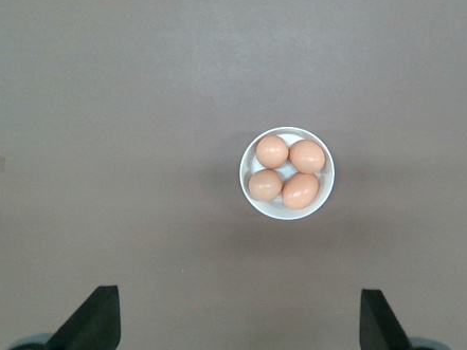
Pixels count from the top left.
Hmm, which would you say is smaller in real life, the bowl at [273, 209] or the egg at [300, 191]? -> egg
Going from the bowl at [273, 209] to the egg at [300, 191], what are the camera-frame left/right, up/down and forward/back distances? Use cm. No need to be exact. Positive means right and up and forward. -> [3, 3, -1]
